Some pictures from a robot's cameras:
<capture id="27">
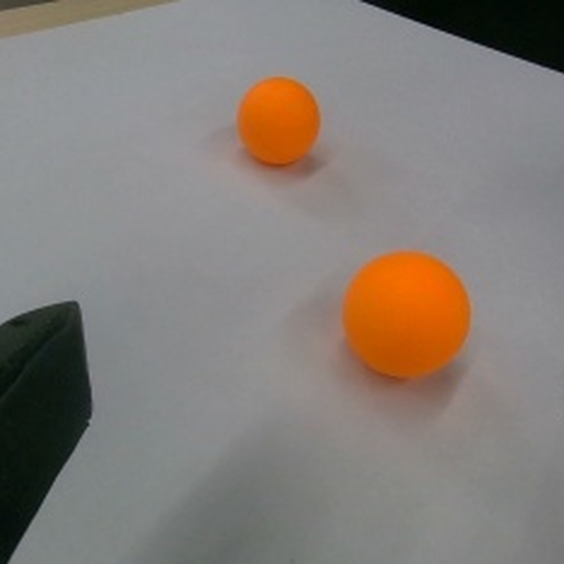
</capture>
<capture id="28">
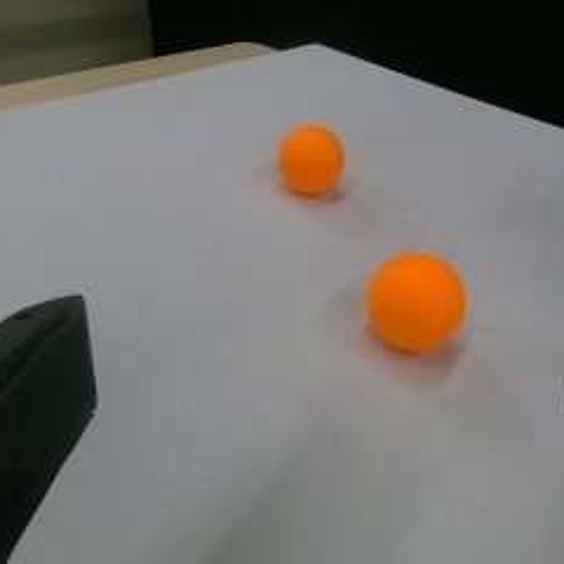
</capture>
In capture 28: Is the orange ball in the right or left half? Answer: Right
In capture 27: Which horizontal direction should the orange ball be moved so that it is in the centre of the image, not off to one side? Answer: Left
